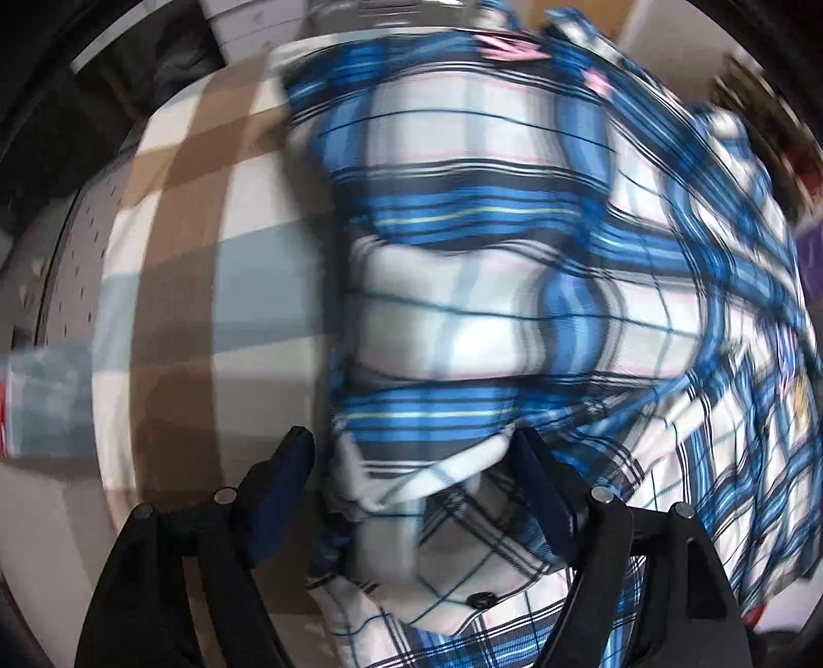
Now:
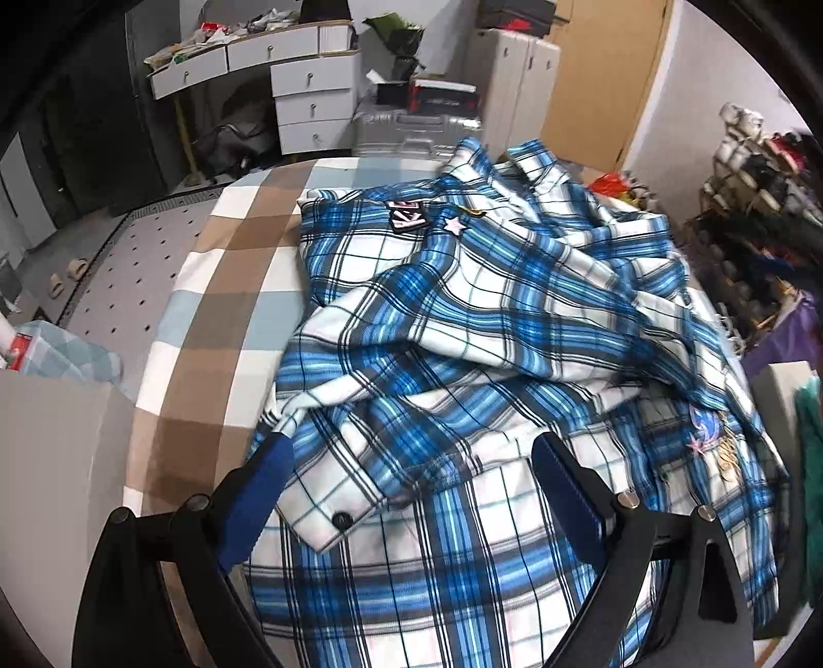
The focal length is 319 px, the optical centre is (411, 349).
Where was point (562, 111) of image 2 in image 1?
out of view
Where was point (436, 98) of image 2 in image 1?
out of view
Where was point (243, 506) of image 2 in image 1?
on the gripper
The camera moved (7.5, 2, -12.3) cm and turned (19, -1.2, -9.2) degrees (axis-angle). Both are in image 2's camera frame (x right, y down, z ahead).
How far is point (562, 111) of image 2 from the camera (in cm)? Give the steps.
In image 1: out of view, so can't triangulate
Depth by eye ≈ 130.9 cm
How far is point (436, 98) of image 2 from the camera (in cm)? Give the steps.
In image 1: out of view, so can't triangulate
Depth by eye ≈ 84.0 cm
